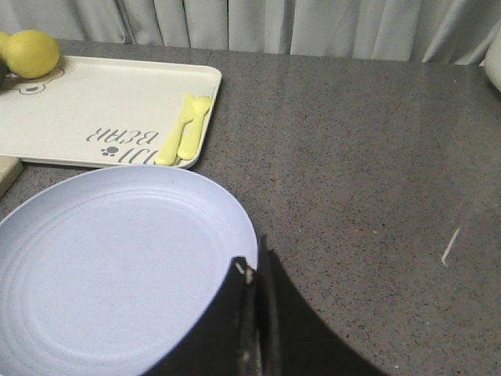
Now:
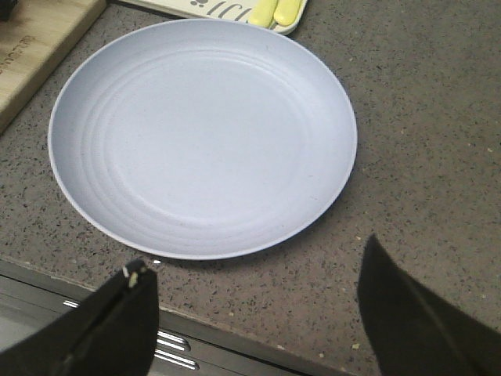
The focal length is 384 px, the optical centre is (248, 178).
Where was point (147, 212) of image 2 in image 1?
[66, 359]
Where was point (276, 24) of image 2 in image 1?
[181, 160]
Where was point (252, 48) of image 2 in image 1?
[159, 183]
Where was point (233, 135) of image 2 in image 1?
[150, 263]
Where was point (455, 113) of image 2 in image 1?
[341, 206]
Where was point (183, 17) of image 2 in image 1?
[96, 167]
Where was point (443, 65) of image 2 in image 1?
[324, 169]
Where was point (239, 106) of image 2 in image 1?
[153, 236]
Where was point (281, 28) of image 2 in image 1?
[185, 162]
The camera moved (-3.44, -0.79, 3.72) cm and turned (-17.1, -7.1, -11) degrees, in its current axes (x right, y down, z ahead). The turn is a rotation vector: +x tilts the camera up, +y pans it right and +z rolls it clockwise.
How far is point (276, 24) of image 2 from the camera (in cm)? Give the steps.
In image 1: (181, 160)
Lens distortion: small
Corrected for the turn = (181, 160) rotated by (17.1, 7.1, 11) degrees = (243, 33)
Parallax in x = 243 - 276 = -33 px
Pixels from centre = 243 - 248 = -5 px
Depth = (focal length × move right - pixels from centre × move ahead) / parallax = (384 × (-3.44) - (-5) × 3.72) / (-33) = (-1320.96 - (-18.6)) / (-33) = -1302.36 / (-33) = 39.5 cm
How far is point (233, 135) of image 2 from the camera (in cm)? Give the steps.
In image 1: (150, 263)
Lens distortion: small
Corrected for the turn = (150, 263) rotated by (17.1, 7.1, 11) degrees = (197, 132)
Parallax in x = 197 - 233 = -36 px
Pixels from centre = 197 - 248 = -51 px
Depth = (focal length × move right - pixels from centre × move ahead) / parallax = (384 × (-3.44) - (-51) × 3.72) / (-36) = (-1320.96 - (-189.72)) / (-36) = -1131.24 / (-36) = 31.4 cm
